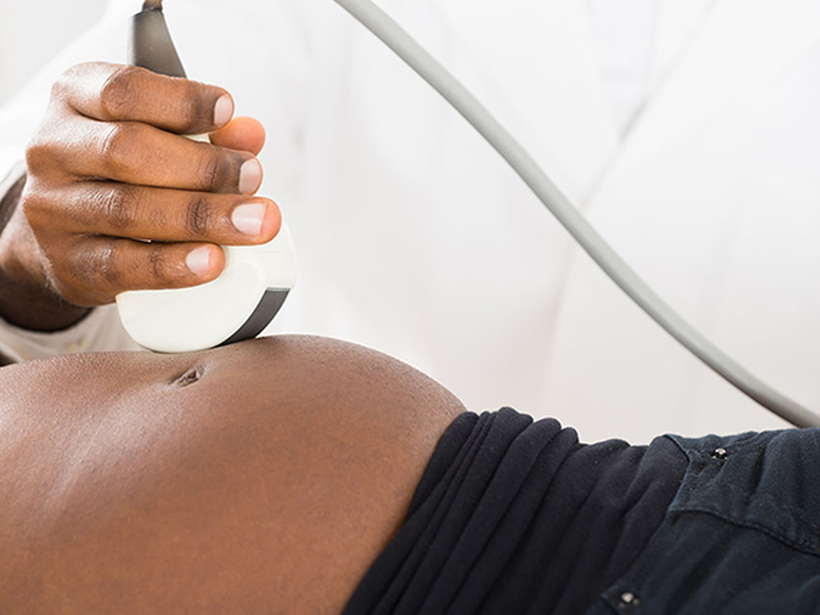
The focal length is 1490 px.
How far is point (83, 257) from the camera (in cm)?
59.8
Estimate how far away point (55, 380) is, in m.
0.582
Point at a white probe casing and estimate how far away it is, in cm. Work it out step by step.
Position in the image: (241, 270)
Edge pixels: (155, 9), (221, 344)
Apparent size = sqrt((221 - 155)^2 + (344 - 9)^2) = 341 px
True size ≈ 13.0 cm
Distance from the camera = focal length * true size / apparent size = 1490 * 13.0 / 341 = 56.8 cm
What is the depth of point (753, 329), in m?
0.754
